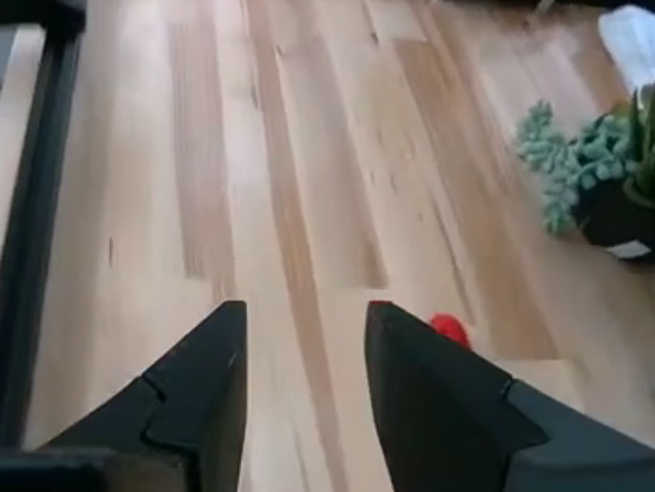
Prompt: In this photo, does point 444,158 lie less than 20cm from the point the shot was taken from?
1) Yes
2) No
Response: 2

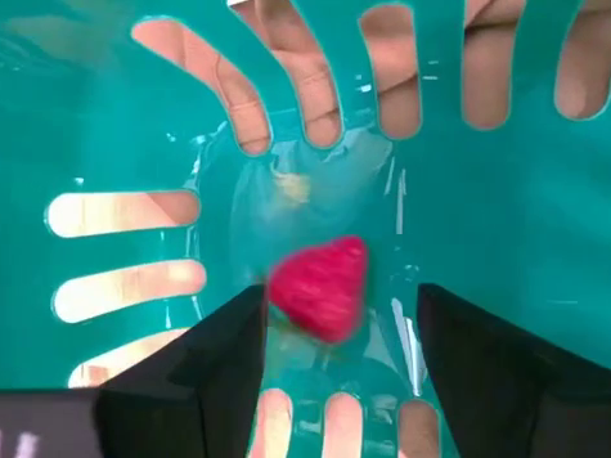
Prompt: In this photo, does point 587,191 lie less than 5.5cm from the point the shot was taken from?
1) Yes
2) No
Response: 2

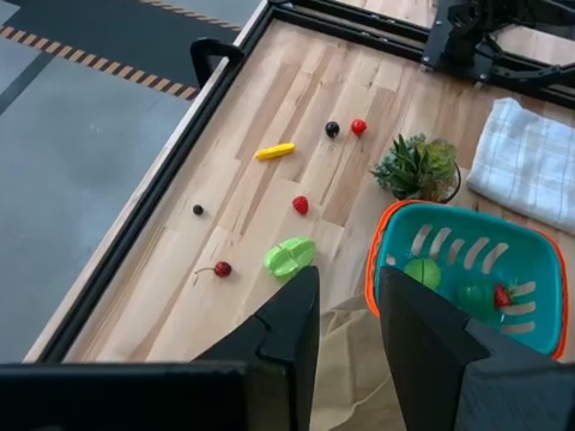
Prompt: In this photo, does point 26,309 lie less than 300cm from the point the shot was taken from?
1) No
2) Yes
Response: 2

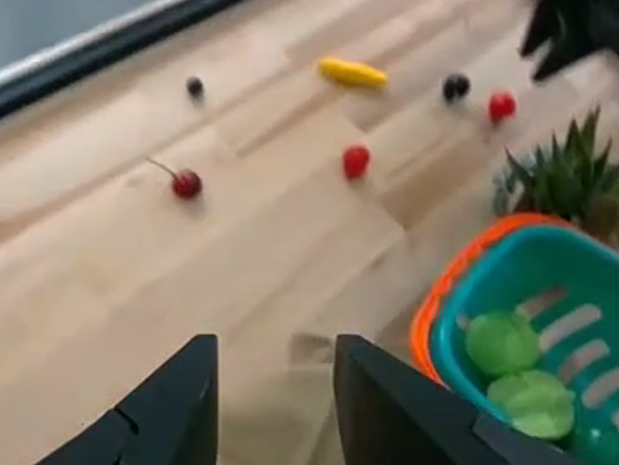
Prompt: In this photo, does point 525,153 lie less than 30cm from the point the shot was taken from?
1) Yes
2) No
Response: 2

